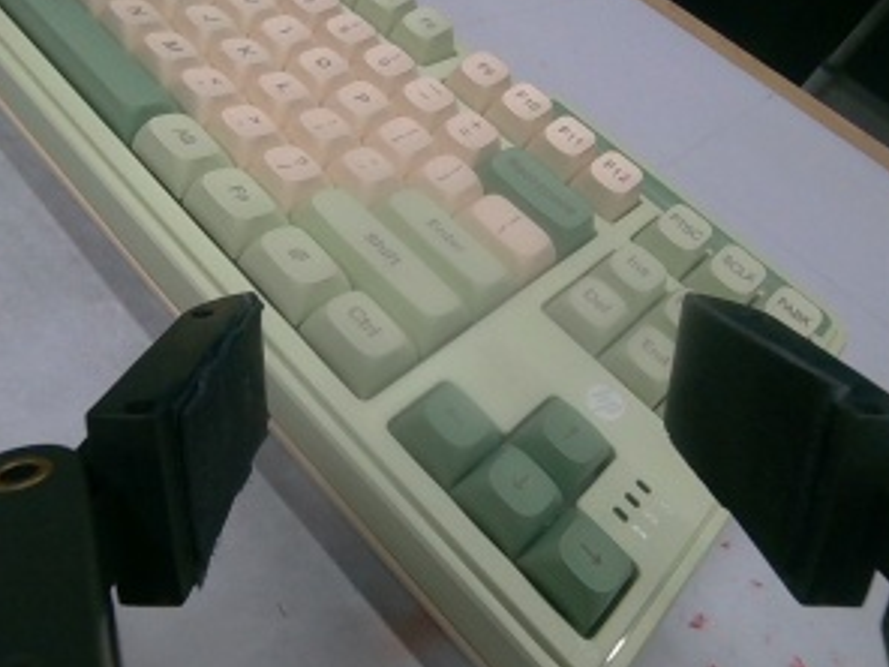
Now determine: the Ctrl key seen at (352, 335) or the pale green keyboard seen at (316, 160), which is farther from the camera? the pale green keyboard
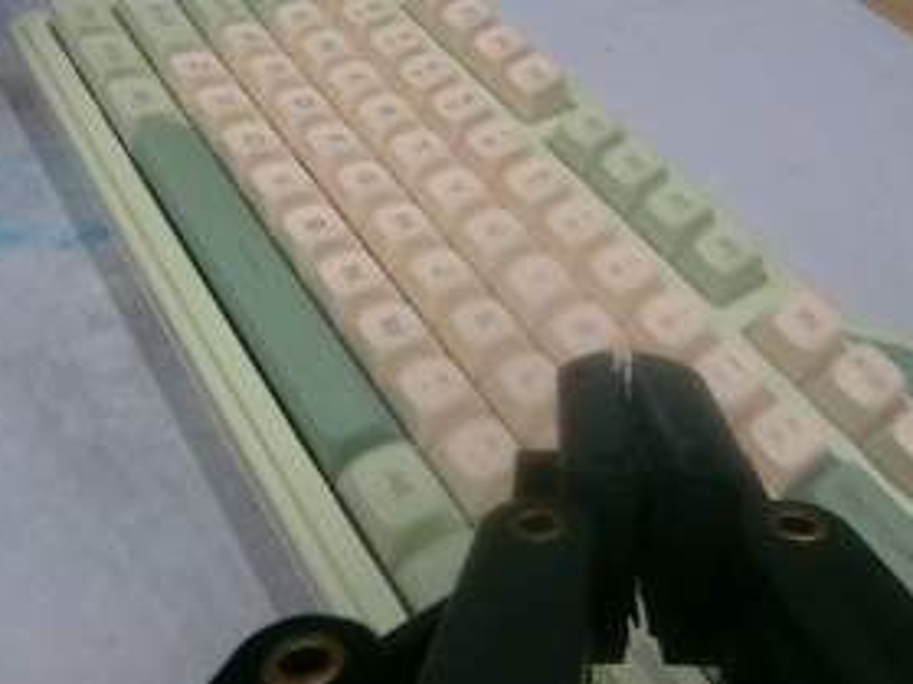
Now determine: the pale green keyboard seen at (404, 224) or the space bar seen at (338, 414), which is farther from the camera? the pale green keyboard
